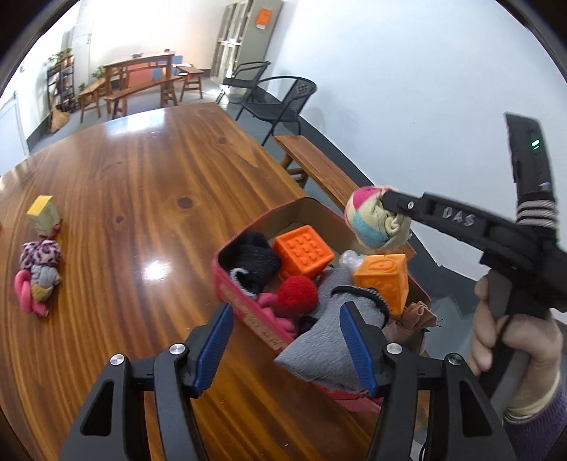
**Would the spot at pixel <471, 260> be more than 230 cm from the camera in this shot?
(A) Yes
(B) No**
(B) No

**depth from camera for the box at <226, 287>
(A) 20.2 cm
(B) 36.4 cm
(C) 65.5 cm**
(A) 20.2 cm

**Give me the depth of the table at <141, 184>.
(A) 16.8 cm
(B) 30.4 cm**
(B) 30.4 cm

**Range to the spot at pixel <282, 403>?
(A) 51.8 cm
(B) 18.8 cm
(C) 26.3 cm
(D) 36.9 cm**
(B) 18.8 cm

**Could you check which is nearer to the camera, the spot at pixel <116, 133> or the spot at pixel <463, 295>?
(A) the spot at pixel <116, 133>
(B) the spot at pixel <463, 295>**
(A) the spot at pixel <116, 133>

